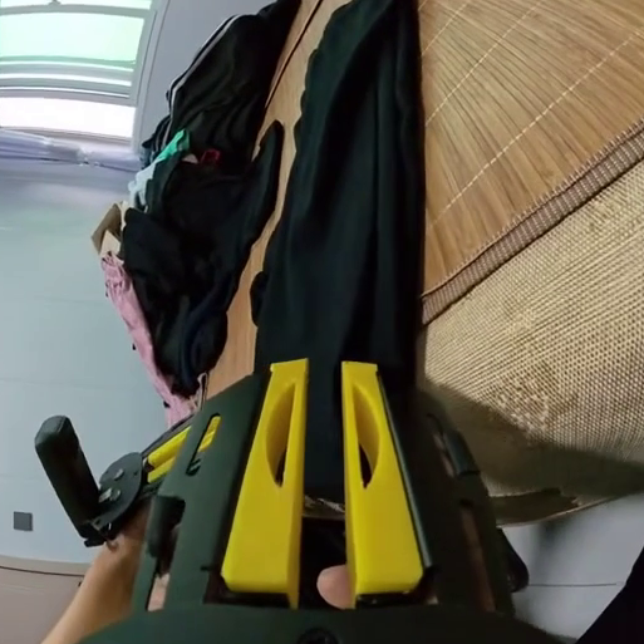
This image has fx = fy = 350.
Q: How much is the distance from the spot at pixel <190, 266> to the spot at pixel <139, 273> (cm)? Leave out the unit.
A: 14.8
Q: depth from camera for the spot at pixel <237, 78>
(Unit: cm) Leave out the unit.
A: 82.1
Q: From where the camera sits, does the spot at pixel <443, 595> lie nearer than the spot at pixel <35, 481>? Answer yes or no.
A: yes
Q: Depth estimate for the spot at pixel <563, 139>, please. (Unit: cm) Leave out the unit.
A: 11.5
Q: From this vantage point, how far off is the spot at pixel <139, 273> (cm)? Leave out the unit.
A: 79.0
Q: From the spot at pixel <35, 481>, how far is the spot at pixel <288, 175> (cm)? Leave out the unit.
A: 209.4
